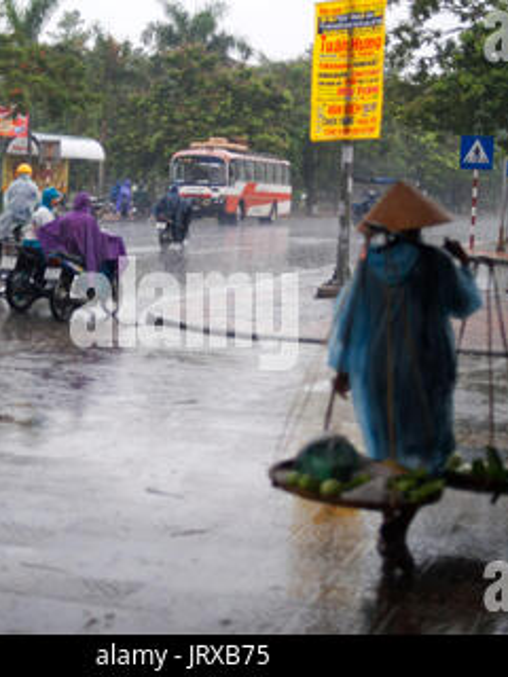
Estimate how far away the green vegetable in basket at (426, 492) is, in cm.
505.9
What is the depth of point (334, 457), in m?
5.195
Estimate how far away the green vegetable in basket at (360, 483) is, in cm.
511.7
